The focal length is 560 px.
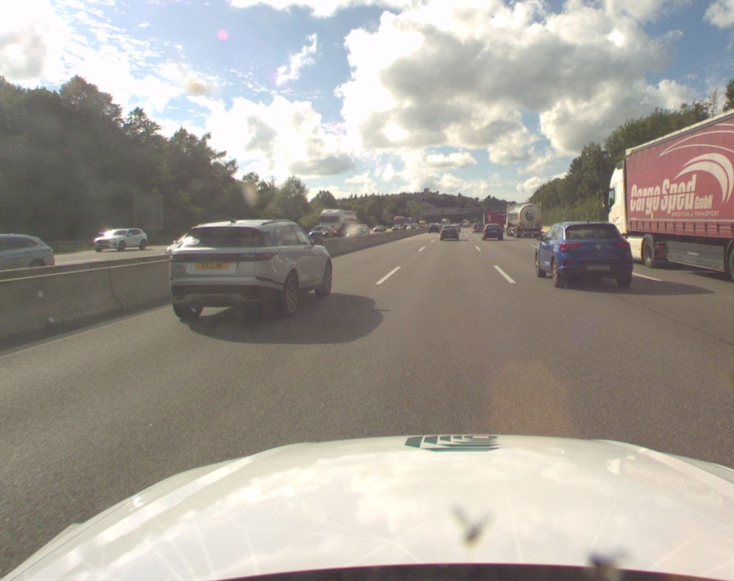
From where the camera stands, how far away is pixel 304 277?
10.7 metres

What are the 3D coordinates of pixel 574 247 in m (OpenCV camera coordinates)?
(4.30, -0.86, 11.14)

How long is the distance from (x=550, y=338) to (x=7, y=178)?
213ft

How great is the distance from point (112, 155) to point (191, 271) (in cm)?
7006

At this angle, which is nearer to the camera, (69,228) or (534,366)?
(534,366)

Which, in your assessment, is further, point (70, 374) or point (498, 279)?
point (498, 279)

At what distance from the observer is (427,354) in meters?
6.80

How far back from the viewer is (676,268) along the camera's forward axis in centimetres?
1605

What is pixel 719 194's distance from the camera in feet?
40.0

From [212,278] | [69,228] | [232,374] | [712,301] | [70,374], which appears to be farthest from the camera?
[69,228]

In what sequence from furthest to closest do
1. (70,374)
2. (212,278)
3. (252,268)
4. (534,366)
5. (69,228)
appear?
(69,228)
(252,268)
(212,278)
(70,374)
(534,366)

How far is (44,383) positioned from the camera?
20.7 feet

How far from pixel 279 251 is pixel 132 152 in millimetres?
73133

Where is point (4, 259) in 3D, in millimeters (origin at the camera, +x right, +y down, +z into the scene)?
(-10077, -980, 17623)

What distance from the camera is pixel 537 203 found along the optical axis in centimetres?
5397

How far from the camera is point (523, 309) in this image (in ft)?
32.0

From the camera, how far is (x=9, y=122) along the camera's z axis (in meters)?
68.2

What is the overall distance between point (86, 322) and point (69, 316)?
27cm

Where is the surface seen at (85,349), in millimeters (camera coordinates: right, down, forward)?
(-3456, 685, 7829)

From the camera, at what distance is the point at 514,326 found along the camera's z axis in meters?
8.25

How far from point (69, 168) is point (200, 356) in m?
72.4

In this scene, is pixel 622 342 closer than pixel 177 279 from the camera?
Yes

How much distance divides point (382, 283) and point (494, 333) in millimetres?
7460
